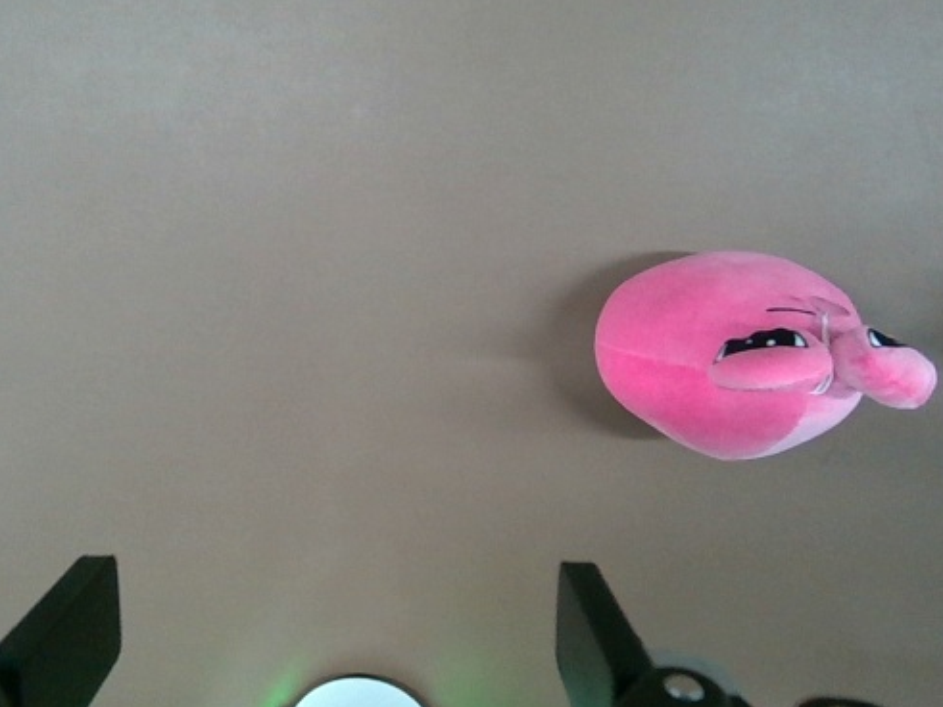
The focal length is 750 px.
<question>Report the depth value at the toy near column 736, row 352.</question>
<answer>about 43.7 centimetres</answer>
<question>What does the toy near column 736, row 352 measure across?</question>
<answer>about 16.4 centimetres</answer>
